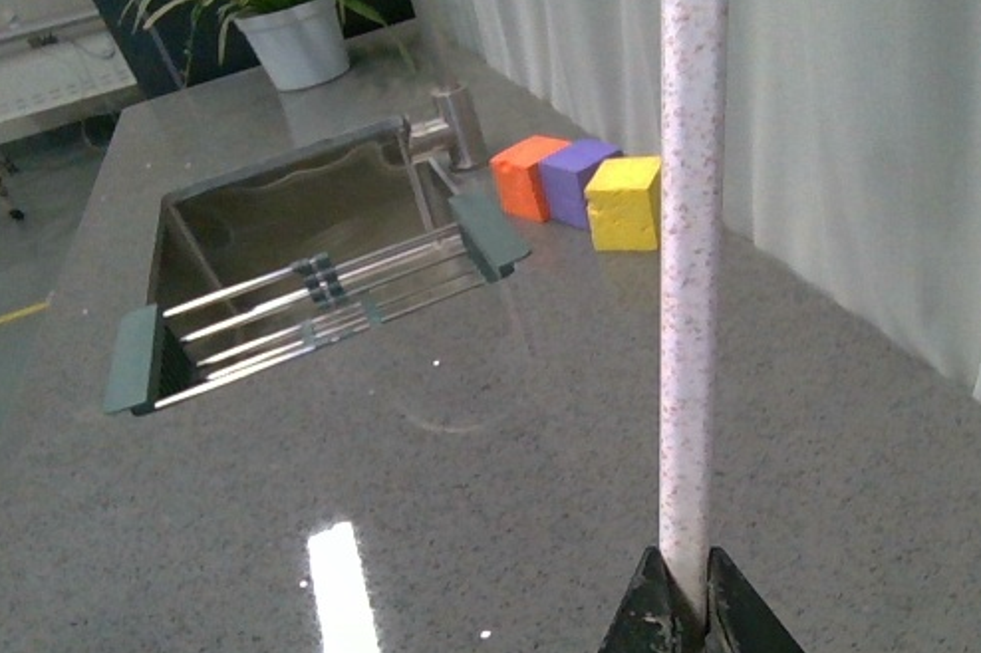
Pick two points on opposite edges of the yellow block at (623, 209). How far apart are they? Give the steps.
Physical span ≈ 8.3 cm
Opposite edges: (623, 157), (623, 249)
Apparent span = 249 − 157 = 92 px
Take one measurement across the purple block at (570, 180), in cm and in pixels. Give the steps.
Physical span ≈ 8.4 cm
Opposite edges: (554, 218), (589, 139)
Apparent span = √((589 − 554)² + (218 − 139)²) = 86 px
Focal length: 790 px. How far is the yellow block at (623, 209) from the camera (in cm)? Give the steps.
Distance = focal length × physical span / apparent span = 790 × 8.3 / 92 = 71.3 cm
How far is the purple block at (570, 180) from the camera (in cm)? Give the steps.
Distance = focal length × physical span / apparent span = 790 × 8.4 / 86 = 77.2 cm
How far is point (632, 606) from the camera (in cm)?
8.5
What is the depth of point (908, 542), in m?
0.404
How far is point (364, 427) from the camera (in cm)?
58.7
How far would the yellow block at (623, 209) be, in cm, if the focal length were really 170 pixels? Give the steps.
Distance = focal length × physical span / apparent span = 170 × 8.3 / 92 = 15.3 cm
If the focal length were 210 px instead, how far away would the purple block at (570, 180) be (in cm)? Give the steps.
Distance = focal length × physical span / apparent span = 210 × 8.4 / 86 = 20.5 cm
